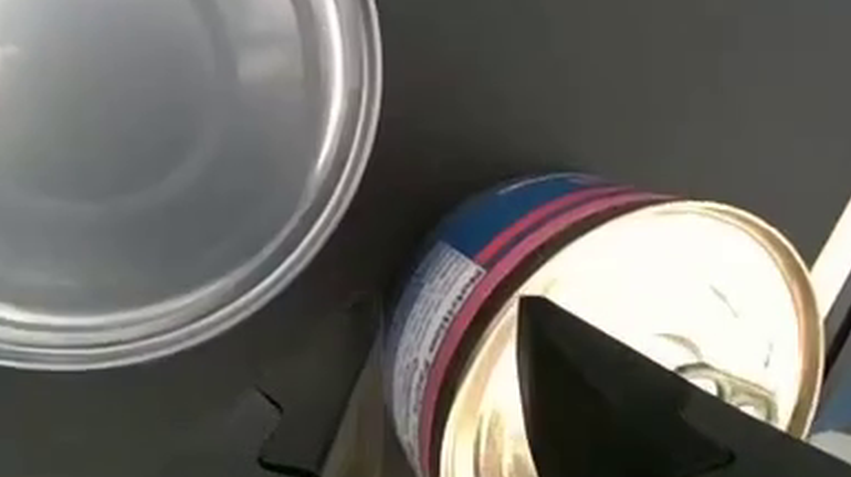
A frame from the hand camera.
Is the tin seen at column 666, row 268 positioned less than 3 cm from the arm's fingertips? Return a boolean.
false
